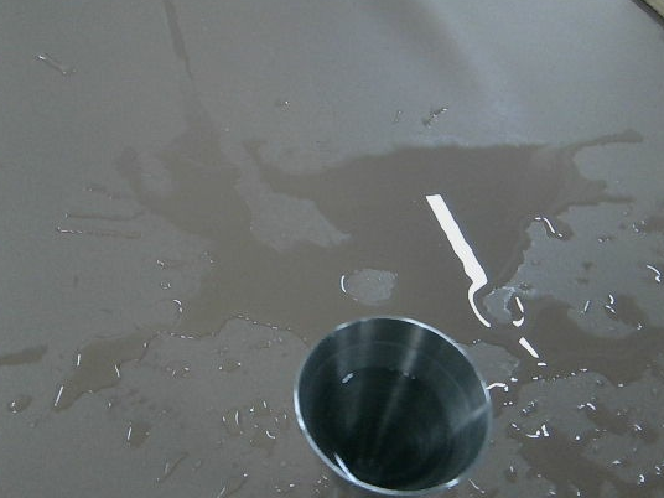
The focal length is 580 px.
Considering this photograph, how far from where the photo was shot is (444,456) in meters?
0.147

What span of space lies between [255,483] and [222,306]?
9.0 cm

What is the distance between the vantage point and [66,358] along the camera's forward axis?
0.264 m

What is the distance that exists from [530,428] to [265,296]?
14.0cm

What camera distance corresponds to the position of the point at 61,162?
348 millimetres

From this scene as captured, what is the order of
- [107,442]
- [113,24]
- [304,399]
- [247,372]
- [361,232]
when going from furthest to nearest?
1. [113,24]
2. [361,232]
3. [247,372]
4. [107,442]
5. [304,399]

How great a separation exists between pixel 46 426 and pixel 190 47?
302mm

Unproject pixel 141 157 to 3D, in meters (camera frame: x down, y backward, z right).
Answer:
(-0.056, -0.356, -0.118)

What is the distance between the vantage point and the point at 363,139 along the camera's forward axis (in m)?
0.383

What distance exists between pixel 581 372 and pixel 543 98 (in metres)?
0.228

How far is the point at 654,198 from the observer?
0.364 metres

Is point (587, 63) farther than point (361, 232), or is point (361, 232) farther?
point (587, 63)

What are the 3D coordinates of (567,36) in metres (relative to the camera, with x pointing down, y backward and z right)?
(-0.177, -0.489, 0.197)

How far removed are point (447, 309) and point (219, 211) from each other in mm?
139

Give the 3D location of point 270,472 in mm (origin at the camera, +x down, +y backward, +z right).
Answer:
(93, -236, -25)

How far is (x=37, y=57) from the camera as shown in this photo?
41.9cm

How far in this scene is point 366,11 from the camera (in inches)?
19.41

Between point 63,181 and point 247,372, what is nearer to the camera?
point 247,372

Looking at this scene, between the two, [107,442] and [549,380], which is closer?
[107,442]

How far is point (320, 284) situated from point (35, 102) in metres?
0.240

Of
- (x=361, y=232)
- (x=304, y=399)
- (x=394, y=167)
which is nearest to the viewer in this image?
(x=304, y=399)

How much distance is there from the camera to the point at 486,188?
0.359m

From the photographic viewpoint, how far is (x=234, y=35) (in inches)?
17.91
